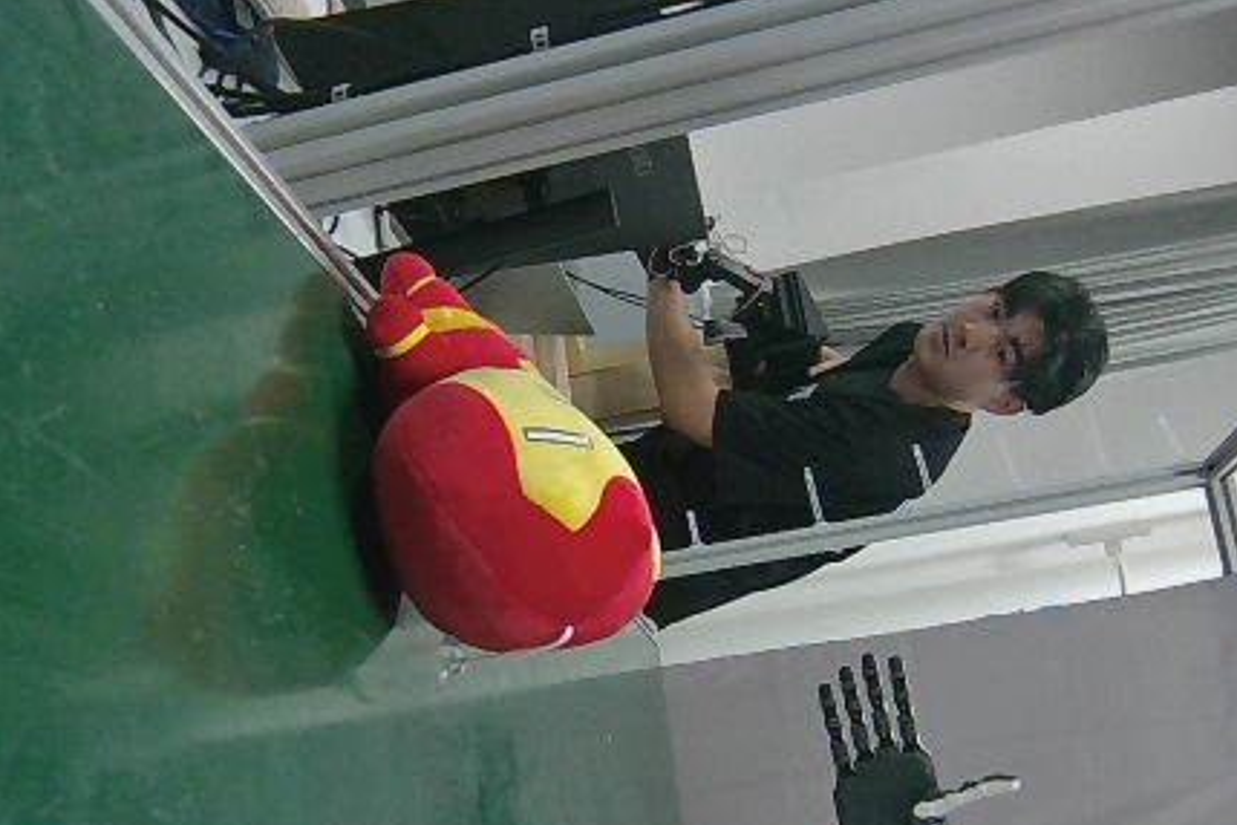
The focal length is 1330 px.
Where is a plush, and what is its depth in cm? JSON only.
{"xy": [517, 532], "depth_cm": 54.7}
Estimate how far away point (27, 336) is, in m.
0.320
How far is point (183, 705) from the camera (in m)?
0.367
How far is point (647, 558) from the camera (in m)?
0.608
